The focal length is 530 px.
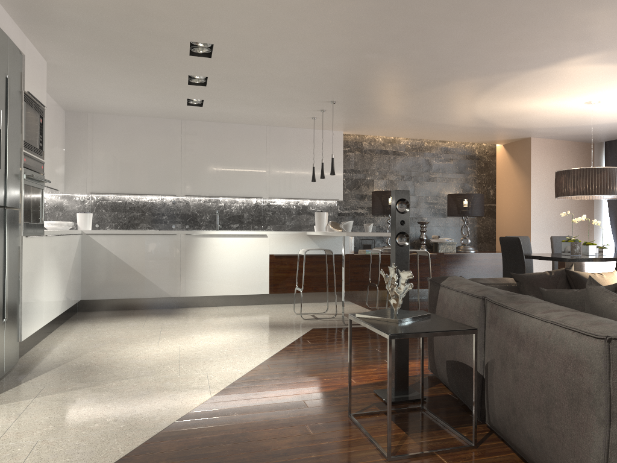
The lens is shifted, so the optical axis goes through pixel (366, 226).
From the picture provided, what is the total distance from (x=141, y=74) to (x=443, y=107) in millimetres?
3328

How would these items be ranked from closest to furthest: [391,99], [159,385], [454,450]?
[454,450]
[159,385]
[391,99]

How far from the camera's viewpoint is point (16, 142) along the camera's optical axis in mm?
3884

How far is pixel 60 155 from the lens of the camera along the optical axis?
6468 mm

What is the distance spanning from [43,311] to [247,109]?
10.4ft

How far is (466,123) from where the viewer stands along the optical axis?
730cm

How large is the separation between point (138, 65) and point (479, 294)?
12.3 feet

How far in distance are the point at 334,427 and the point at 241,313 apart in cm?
392

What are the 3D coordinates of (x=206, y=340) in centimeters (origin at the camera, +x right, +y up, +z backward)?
(-146, -105, -484)

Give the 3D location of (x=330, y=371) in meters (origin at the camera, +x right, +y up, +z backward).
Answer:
(-0.26, -1.05, -3.84)

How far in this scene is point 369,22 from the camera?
3.76 m

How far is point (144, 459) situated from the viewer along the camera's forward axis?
2349 mm

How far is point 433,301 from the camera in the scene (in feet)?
11.8

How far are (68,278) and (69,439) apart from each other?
3.69 m

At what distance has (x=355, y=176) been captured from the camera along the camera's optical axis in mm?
8345

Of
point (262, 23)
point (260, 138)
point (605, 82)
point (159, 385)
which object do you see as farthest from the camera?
point (260, 138)

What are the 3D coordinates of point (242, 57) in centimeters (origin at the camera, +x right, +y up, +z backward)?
(-107, 145, -456)

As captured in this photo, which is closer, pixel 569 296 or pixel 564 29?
pixel 569 296

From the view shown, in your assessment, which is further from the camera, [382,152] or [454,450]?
[382,152]

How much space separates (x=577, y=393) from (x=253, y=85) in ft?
14.8

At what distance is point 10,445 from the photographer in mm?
2478

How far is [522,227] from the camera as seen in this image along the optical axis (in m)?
8.48

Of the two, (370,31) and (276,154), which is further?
(276,154)
